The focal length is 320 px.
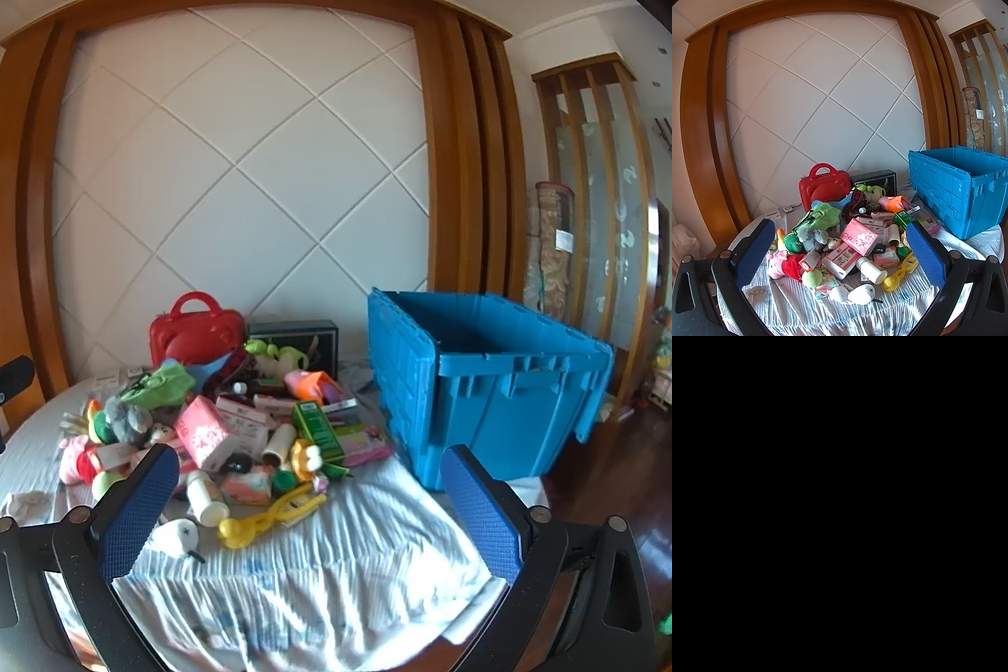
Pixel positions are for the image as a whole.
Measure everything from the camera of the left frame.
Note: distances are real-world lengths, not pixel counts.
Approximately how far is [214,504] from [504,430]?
1.607 ft

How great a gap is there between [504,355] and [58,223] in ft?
4.62

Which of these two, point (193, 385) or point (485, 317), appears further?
point (485, 317)

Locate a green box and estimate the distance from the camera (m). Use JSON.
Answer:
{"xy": [318, 432], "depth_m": 0.602}

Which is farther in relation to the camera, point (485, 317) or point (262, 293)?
point (262, 293)

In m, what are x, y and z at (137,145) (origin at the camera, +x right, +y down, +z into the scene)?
(-0.685, -0.702, 0.828)

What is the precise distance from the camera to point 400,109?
1.04 meters

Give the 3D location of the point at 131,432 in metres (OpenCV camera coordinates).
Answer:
(-0.375, 0.175, 0.483)

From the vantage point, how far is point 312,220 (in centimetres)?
109.4

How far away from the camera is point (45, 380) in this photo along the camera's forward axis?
83.6 cm

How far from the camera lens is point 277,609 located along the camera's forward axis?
363mm

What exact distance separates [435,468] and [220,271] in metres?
0.92

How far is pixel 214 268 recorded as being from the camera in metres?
1.04

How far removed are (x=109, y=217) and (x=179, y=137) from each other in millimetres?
378

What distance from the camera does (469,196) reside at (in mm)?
1069

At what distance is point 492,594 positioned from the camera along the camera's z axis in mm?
378

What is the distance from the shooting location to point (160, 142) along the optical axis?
2.806 feet

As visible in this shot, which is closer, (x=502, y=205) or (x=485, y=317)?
(x=485, y=317)
